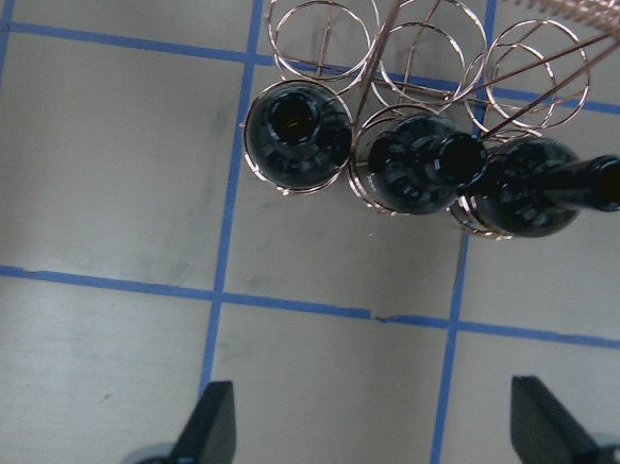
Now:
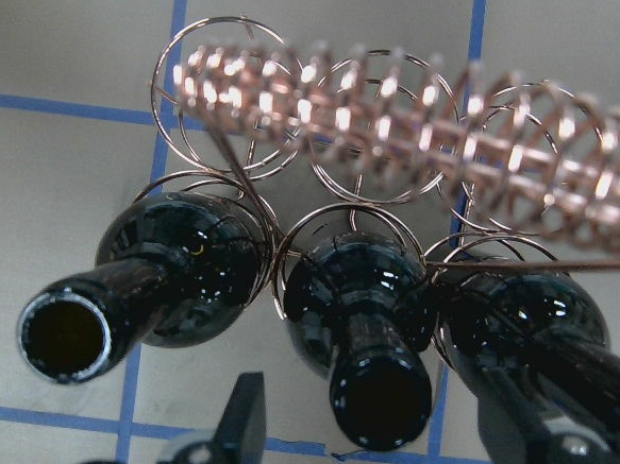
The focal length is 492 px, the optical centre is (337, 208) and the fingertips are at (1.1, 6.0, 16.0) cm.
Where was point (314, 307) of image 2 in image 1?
[394, 157]
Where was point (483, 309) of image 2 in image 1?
[503, 166]
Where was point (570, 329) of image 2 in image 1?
[560, 162]
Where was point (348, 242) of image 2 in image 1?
[411, 117]
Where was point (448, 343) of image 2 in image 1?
[477, 198]
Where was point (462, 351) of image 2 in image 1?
[490, 197]
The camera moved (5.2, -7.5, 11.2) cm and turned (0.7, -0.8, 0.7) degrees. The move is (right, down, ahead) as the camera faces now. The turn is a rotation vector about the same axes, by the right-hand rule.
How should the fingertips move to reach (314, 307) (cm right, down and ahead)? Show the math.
Same point in image 1: (394, 157)
Lens distortion: small
With the camera's turn undone = (394, 157) rotated by (-0.7, 0.8, -0.7) degrees = (400, 162)
Parallax in y = 162 - 307 = -145 px
Pixels from centre = 162 - 208 = -46 px
Depth = (focal length · move down - pixels from centre · move ahead) / parallax = (492 · (-7.5) - (-46) · 11.2) / (-145) = (-3690 - (-515.2)) / (-145) = -3174.8 / (-145) = 21.9 cm
Right of the camera = (x - centre x) · depth / focal length = (314 - 337) · 21.9 / 492 = -1.0 cm
Down from the camera = (y - centre y) · depth / focal length = (307 - 208) · 21.9 / 492 = 4.4 cm
From the fingertips = (right, down, depth) - fingertips = (-1.0, 4.4, 21.9) - (1.1, 6.0, 16.0) = (-2.1, -1.6, 5.9) cm
Would the fingertips close on that exact spot? no
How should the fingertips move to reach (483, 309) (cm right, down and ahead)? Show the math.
Same point in image 1: (503, 166)
Lens distortion: small
With the camera's turn undone = (503, 166) rotated by (-0.7, 0.8, -0.7) degrees = (510, 170)
Parallax in y = 170 - 309 = -139 px
Pixels from centre = 170 - 208 = -38 px
Depth = (focal length · move down - pixels from centre · move ahead) / parallax = (492 · (-7.5) - (-38) · 11.2) / (-139) = (-3690 - (-425.6)) / (-139) = -3264.4 / (-139) = 23.5 cm
Right of the camera = (x - centre x) · depth / focal length = (483 - 337) · 23.5 / 492 = 7.0 cm
Down from the camera = (y - centre y) · depth / focal length = (309 - 208) · 23.5 / 492 = 4.8 cm
From the fingertips = (right, down, depth) - fingertips = (7.0, 4.8, 23.5) - (1.1, 6.0, 16.0) = (5.9, -1.2, 7.5) cm
Would the fingertips close on that exact spot? no
